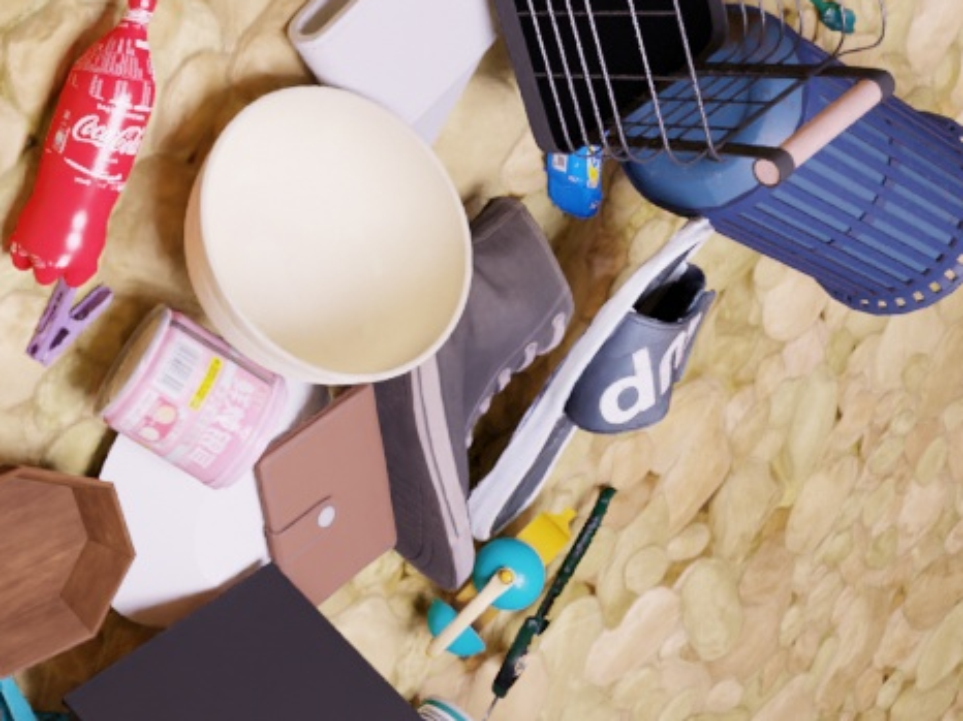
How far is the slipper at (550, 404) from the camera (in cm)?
111.6
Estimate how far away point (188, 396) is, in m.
0.908
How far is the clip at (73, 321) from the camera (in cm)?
92.8
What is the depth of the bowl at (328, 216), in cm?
94.5
